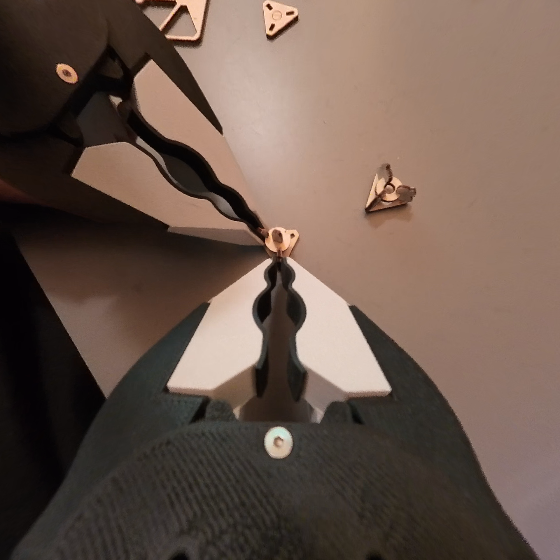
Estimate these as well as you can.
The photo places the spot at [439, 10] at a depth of 17.6 centimeters.
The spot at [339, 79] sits 17.8 centimeters from the camera.
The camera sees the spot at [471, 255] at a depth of 16.1 centimeters.
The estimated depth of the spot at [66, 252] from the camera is 18.2 centimeters.
